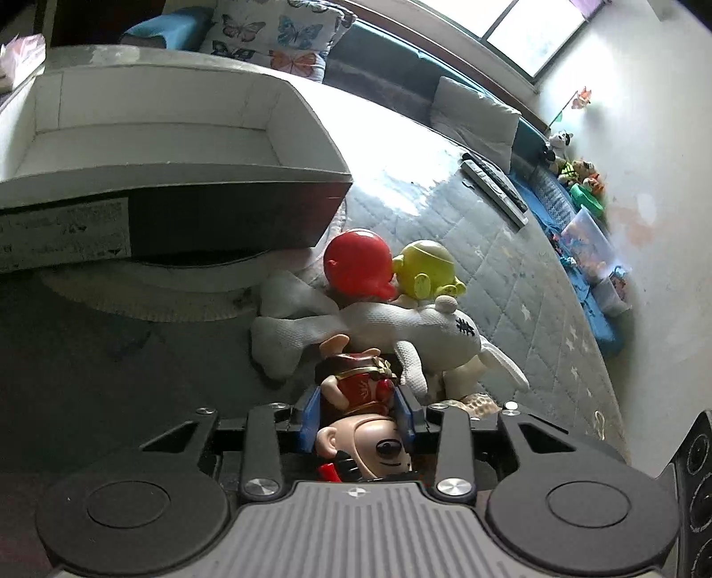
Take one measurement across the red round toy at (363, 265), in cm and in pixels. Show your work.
Actual size ≈ 4.8 cm
Edge pixels: (324, 269), (392, 263)
Apparent size = sqrt((392 - 324)^2 + (269 - 263)^2) = 68 px
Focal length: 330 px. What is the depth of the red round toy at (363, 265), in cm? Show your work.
Depth = focal length * actual size / apparent size = 330 * 4.8 / 68 = 23.3 cm
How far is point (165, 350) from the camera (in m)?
0.167
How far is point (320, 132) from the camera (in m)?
0.239
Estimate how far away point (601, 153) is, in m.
1.587
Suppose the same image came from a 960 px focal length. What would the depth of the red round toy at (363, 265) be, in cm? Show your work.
Depth = focal length * actual size / apparent size = 960 * 4.8 / 68 = 67.8 cm
